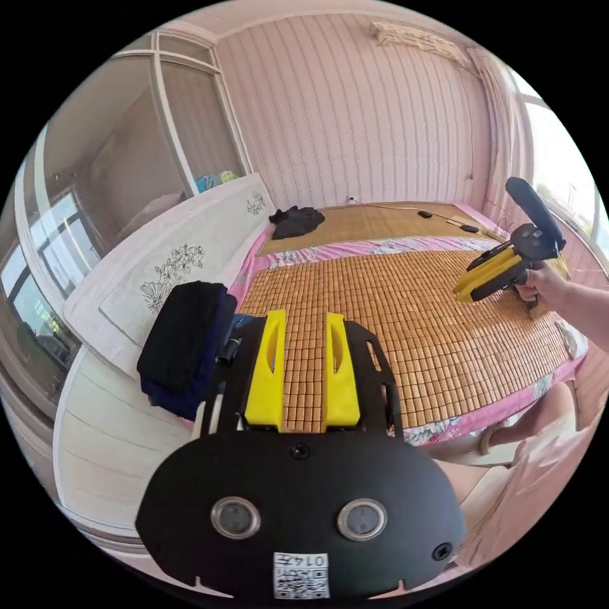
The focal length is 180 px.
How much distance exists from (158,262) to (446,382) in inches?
48.68

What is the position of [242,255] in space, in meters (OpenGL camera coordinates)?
(-0.486, 0.411, -1.256)

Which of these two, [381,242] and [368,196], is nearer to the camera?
[381,242]

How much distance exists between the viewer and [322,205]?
6.028ft

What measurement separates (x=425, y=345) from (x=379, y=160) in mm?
1912

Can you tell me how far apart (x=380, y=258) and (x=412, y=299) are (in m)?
0.35

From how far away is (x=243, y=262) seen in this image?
4.166ft

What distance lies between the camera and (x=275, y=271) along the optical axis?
3.588ft

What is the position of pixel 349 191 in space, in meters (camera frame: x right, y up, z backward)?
(0.477, 1.305, -1.693)

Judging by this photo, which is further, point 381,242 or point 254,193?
point 254,193

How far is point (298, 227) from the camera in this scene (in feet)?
4.76

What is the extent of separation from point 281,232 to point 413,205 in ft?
4.66

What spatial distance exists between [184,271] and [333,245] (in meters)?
0.94

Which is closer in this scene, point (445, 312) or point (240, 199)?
point (445, 312)

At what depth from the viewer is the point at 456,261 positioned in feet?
2.70

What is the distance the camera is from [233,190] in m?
1.16

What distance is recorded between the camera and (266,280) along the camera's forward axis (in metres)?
1.05

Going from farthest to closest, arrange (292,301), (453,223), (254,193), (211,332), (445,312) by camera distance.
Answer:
1. (254,193)
2. (453,223)
3. (292,301)
4. (445,312)
5. (211,332)

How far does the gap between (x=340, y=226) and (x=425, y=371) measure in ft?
4.10

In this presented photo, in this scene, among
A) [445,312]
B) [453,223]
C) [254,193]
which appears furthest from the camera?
[254,193]

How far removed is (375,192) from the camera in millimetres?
1653

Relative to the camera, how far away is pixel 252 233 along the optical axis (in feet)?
4.60

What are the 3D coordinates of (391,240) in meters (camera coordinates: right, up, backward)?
(0.581, 0.473, -1.089)
